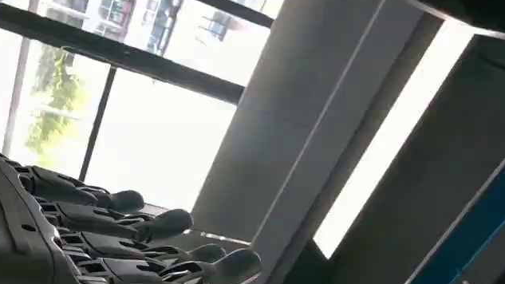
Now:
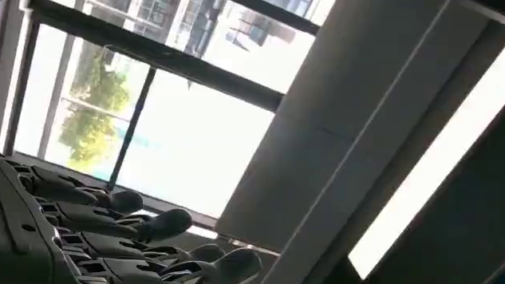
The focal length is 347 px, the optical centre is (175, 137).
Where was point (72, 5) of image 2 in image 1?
[26, 7]
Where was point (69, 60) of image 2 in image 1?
[26, 64]
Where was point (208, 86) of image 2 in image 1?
[171, 83]
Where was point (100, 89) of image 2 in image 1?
[63, 93]
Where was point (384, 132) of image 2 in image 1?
[340, 119]
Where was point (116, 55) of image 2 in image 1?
[76, 57]
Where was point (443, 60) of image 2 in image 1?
[389, 48]
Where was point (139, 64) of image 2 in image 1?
[99, 64]
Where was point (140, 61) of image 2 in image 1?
[101, 61]
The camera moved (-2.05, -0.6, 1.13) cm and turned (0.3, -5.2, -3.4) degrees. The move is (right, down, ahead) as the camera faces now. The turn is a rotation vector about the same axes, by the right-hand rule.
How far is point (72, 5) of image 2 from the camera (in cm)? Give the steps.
Same point in image 1: (26, 7)
Lens distortion: small
Without the rotation = (26, 7) rotated by (-0.3, 5.2, 3.4) degrees = (70, 6)
Parallax in x = 70 - 72 = -2 px, too small to triangulate
Depth by eye ≈ 249.9 cm
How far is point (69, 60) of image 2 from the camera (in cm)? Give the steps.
Same point in image 1: (26, 64)
Lens distortion: small
Without the rotation = (26, 64) rotated by (-0.3, 5.2, 3.4) degrees = (66, 61)
Parallax in x = 66 - 69 = -3 px, too small to triangulate
Depth by eye ≈ 264.7 cm
